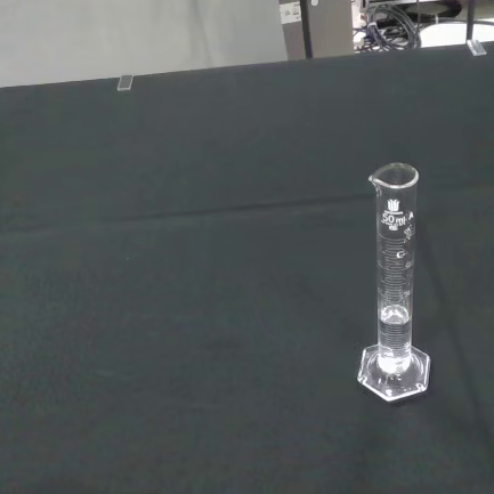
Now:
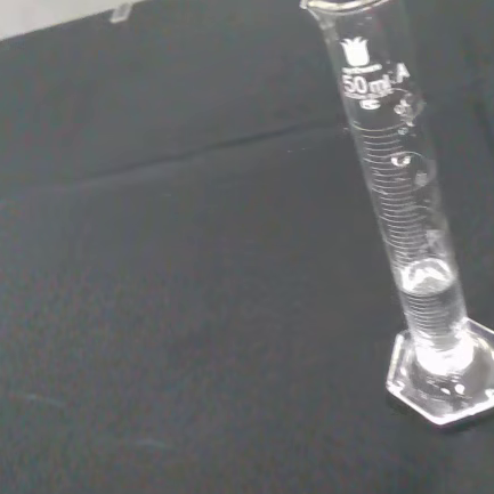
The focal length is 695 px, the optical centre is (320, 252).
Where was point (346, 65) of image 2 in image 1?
[386, 209]
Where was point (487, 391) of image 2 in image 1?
[416, 384]
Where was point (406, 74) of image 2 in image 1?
[412, 216]
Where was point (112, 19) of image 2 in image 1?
[117, 88]
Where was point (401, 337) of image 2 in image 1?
[365, 351]
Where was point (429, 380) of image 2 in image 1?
[383, 376]
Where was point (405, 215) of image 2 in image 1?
[396, 281]
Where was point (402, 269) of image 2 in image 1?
[382, 309]
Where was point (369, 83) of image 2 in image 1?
[395, 219]
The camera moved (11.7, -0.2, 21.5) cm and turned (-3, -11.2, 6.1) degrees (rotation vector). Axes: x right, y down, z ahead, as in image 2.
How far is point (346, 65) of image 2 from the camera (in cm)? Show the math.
In image 1: (386, 209)
Lens distortion: small
Without the rotation = (386, 209) rotated by (3, 11.2, -6.1) degrees = (521, 155)
Parallax in x = 521 - 346 = 175 px
Pixels from centre = 521 - 320 = 201 px
Depth = (focal length * move right - pixels from centre * move ahead) / parallax = (695 * 11.7 - 201 * 21.5) / 175 = (8131.5 - 4321.5) / 175 = 3810 / 175 = 21.8 cm
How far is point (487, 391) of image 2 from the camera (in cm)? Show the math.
In image 1: (416, 384)
Lens distortion: small
Without the rotation = (416, 384) rotated by (3, 11.2, -6.1) degrees = (571, 333)
Parallax in x = 571 - 487 = 84 px
Pixels from centre = 571 - 320 = 251 px
Depth = (focal length * move right - pixels from centre * move ahead) / parallax = (695 * 11.7 - 251 * 21.5) / 84 = (8131.5 - 5396.5) / 84 = 2735 / 84 = 32.6 cm
